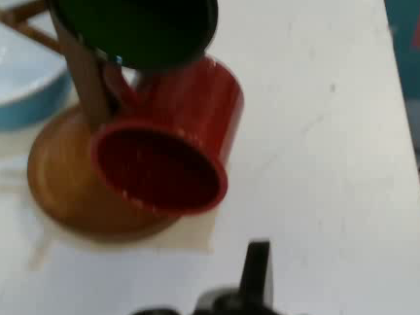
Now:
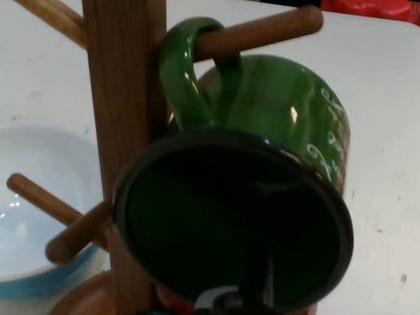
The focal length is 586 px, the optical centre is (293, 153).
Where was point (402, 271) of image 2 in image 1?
[331, 82]
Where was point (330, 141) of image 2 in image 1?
out of view
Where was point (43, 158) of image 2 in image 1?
hidden
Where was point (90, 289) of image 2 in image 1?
[69, 115]
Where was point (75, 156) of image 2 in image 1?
hidden
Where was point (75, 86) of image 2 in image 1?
out of view
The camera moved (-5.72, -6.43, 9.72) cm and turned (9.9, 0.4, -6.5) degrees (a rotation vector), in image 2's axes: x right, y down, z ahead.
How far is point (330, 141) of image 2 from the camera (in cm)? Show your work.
Match in image 1: out of view, so can't triangulate
Depth by eye: about 22.9 cm
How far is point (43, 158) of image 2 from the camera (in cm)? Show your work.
Match in image 1: hidden, so can't triangulate
Depth by eye: about 48.5 cm
